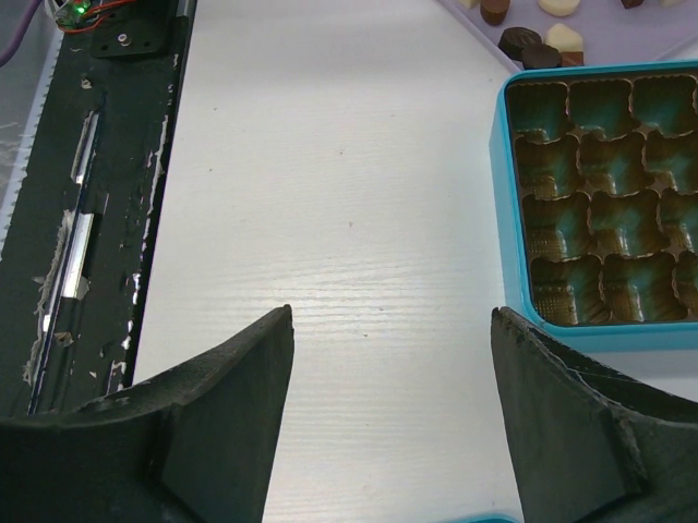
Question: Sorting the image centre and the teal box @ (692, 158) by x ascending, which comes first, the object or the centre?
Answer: the centre

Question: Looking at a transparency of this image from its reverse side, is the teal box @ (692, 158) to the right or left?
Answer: left

